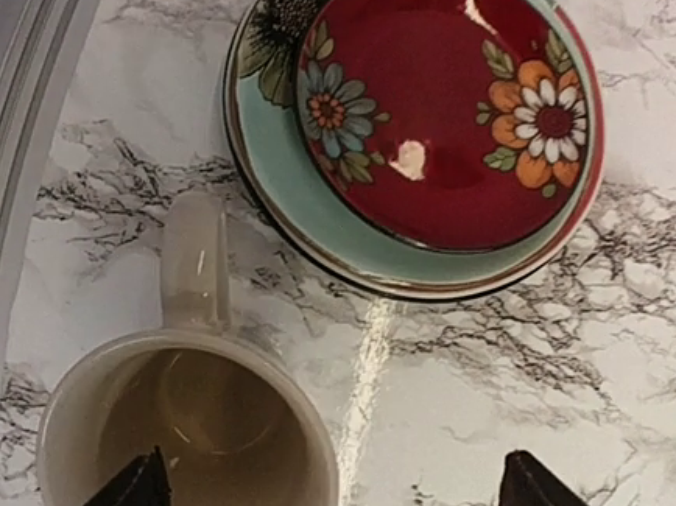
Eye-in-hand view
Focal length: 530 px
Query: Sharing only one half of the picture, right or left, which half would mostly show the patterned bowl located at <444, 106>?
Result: right
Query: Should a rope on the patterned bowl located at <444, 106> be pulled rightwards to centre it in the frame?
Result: no
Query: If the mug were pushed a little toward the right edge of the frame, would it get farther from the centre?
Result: no
